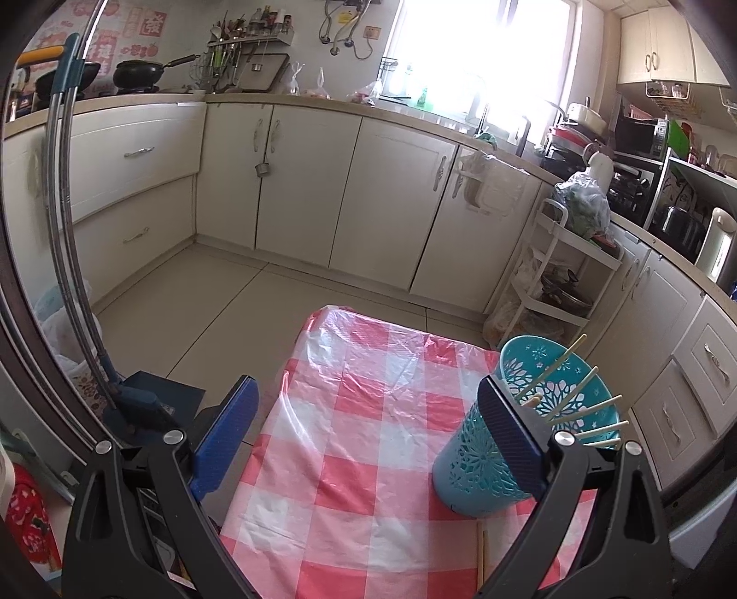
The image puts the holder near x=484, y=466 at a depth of 0.171 m.
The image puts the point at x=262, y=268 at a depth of 1.253 m.
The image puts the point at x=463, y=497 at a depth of 0.195 m.
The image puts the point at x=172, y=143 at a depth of 0.803 m.
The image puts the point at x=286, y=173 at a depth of 1.036 m.
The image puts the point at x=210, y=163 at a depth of 1.030 m.
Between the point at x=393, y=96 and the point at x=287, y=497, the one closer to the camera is the point at x=287, y=497.
